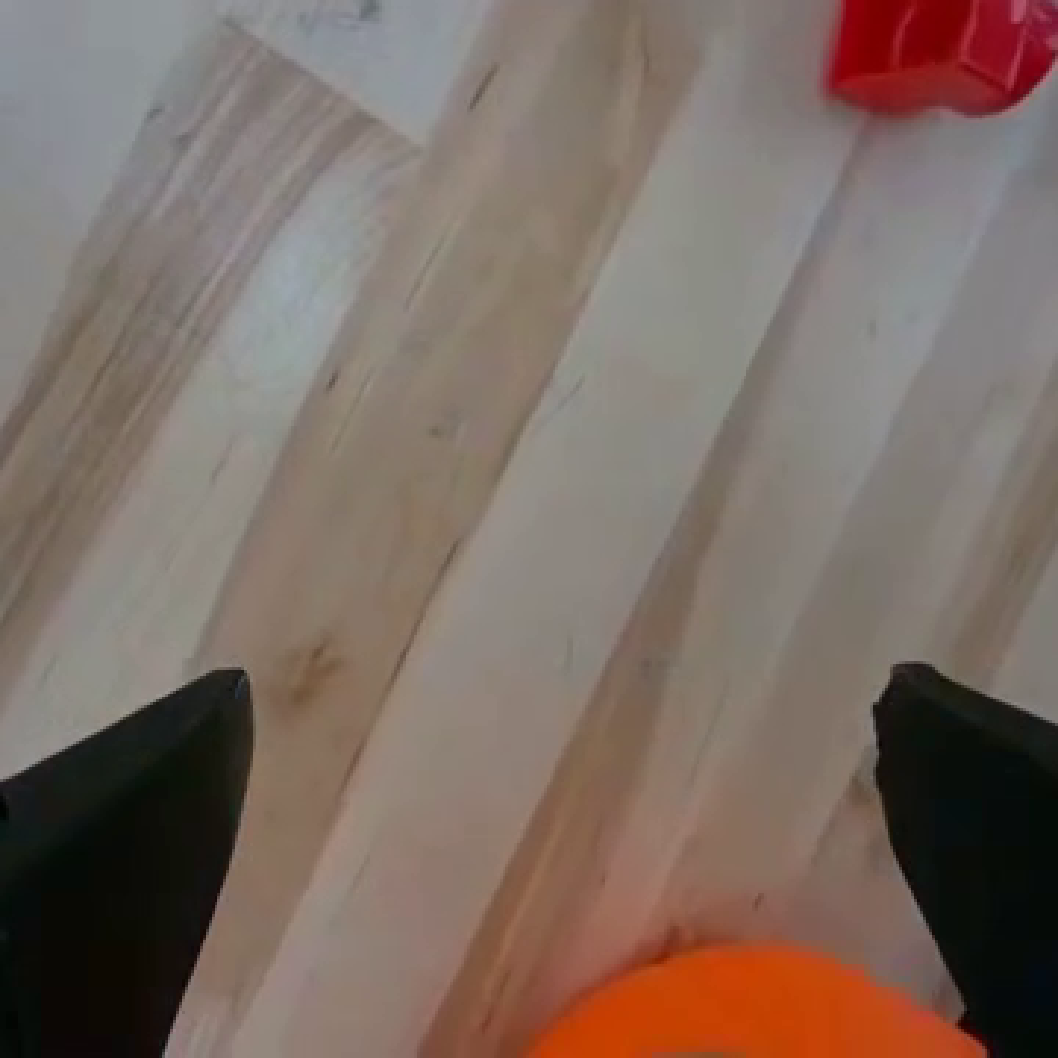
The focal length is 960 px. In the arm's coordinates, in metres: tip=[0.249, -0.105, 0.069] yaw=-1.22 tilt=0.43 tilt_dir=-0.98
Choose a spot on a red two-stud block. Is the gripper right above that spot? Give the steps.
Red two-stud block: pixel (930, 54)
Where the gripper would land: (349, 540)
Gap right in the image ~ 0.111 m
Gap up in the image ~ 0.090 m
Image right, in the arm's axes = (cos(yaw), sin(yaw)) = (cos(-1.22), sin(-1.22)) = (0.344, -0.939)
Image up, in the arm's axes = (-sin(yaw), cos(yaw)) = (0.939, 0.344)
Move = gap right * image right + gap up * image up = 0.111 * (0.344, -0.939) + 0.090 * (0.939, 0.344) = (0.123, -0.073) m
New position = tip + move = (0.249, -0.105) + (0.123, -0.073) = (0.372, -0.178) m
Length of the move = sqrt(0.123**2 + (-0.073)**2) = 0.143 m
Lined up (within 0.02 m)? 0.143 >= 0.02, so no
